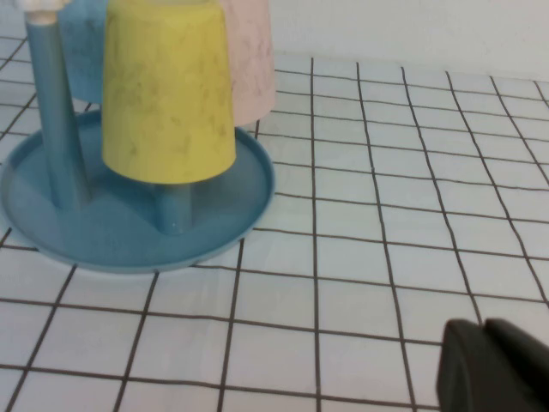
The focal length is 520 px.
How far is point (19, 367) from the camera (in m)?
0.261
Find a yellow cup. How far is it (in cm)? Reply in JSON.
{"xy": [168, 124], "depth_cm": 26.3}
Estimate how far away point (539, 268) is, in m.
0.356
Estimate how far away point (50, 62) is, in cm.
28.0
